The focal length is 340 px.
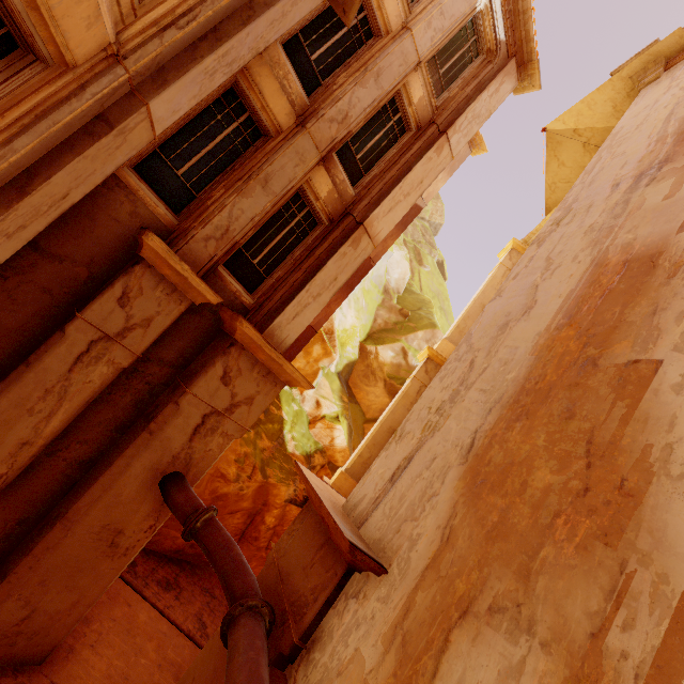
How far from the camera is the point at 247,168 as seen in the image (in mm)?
6855

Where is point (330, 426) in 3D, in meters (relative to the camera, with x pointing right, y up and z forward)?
(-0.58, -4.39, 17.69)

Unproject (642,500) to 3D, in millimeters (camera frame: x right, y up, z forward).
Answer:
(2531, -1335, 2877)

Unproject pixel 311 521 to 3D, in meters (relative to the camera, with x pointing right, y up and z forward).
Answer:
(-0.57, -3.35, 6.40)

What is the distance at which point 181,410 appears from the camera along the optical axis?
22.6 feet

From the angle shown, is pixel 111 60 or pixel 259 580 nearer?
pixel 111 60

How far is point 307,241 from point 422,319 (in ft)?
63.4

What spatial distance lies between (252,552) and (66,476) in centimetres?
1011

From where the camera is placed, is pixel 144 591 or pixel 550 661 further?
pixel 144 591

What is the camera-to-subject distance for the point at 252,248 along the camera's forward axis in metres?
7.75

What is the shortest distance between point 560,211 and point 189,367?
9.09m

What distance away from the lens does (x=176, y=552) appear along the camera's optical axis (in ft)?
41.3

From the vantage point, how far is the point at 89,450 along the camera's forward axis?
6.62 m

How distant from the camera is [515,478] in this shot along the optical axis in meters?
3.94

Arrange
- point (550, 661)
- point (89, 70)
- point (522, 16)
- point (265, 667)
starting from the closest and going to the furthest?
point (550, 661), point (89, 70), point (265, 667), point (522, 16)

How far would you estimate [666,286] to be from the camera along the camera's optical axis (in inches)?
166

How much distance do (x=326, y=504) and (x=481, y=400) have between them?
9.65ft

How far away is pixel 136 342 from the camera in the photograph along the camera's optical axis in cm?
622

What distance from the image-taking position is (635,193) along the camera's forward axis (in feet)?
20.1

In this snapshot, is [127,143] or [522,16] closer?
[127,143]

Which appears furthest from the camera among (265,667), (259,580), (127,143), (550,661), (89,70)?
(259,580)

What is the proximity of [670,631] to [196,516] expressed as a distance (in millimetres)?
6503

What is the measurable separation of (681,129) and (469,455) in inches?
293
